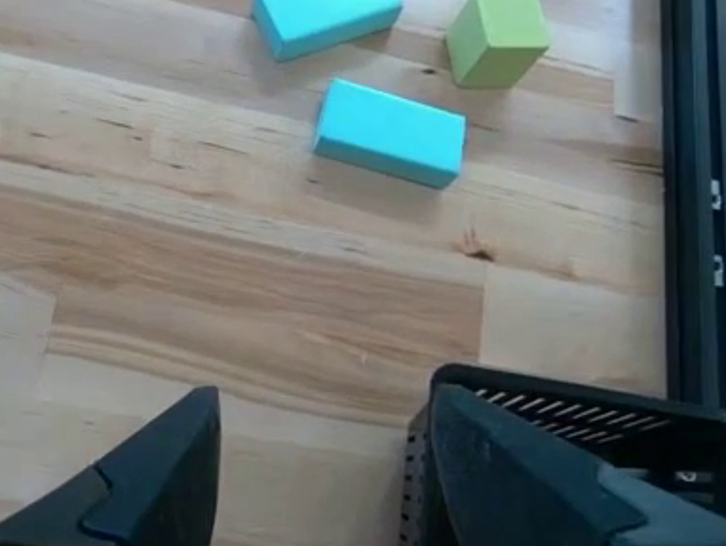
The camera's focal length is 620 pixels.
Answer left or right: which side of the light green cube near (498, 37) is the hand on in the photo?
left
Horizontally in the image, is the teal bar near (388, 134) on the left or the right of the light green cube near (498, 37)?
left
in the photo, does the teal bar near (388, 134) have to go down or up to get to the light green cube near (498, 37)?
up
